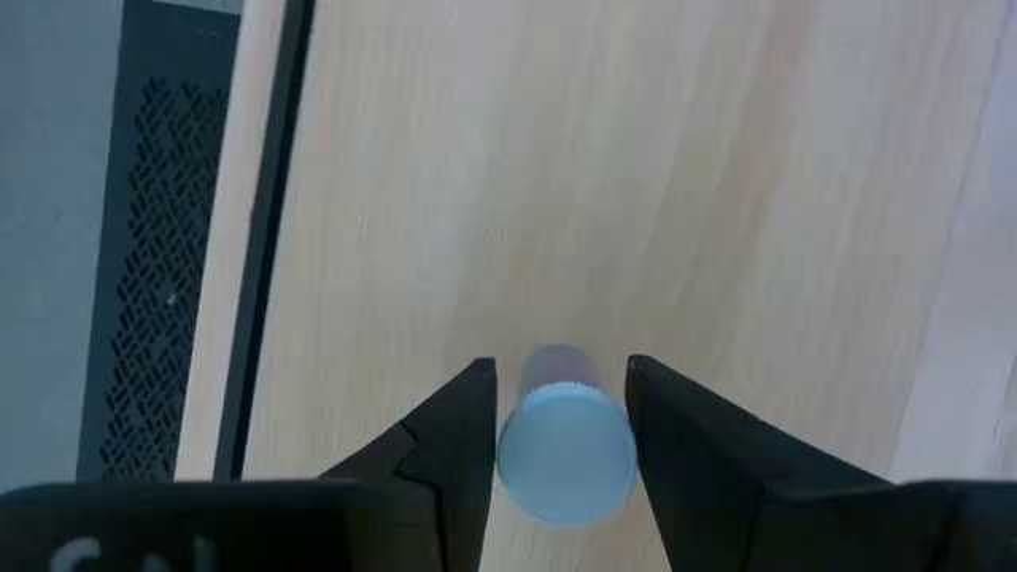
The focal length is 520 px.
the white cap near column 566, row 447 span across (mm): 25
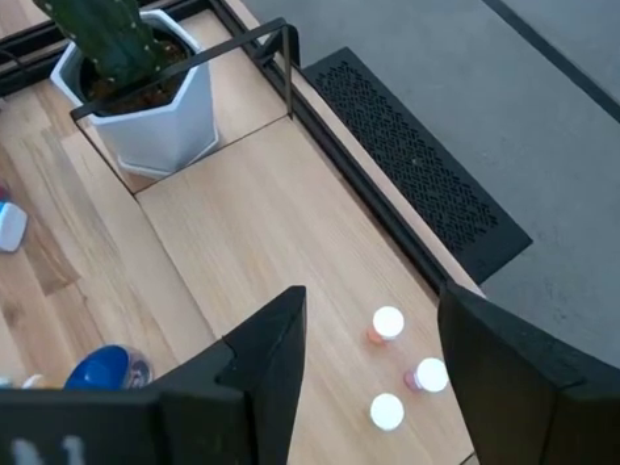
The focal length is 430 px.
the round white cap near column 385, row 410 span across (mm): 26
